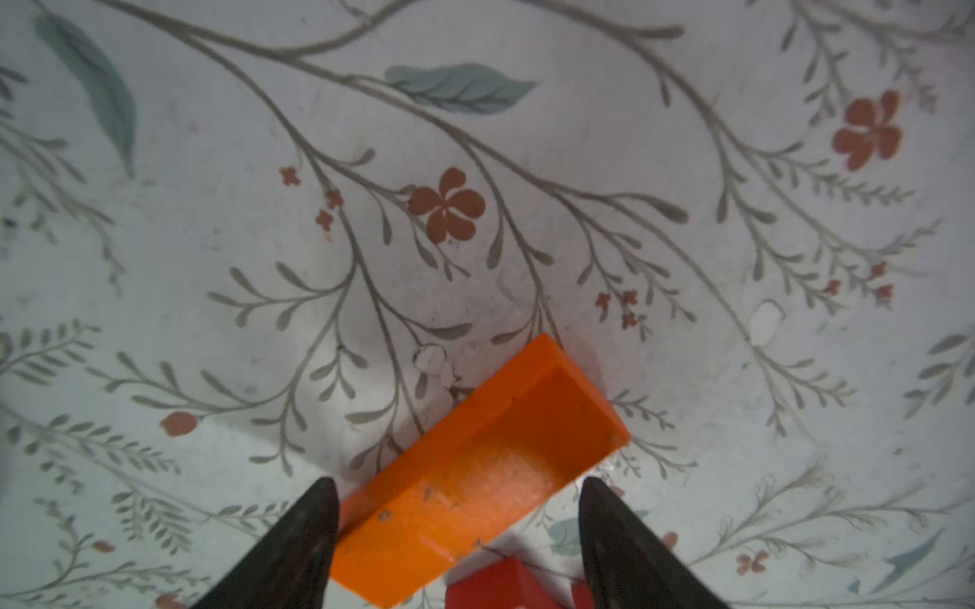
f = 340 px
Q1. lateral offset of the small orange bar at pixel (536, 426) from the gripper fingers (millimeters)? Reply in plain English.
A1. Best guess: 16 mm right.

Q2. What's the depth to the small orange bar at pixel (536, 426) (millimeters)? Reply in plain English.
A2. Its depth is about 78 mm.

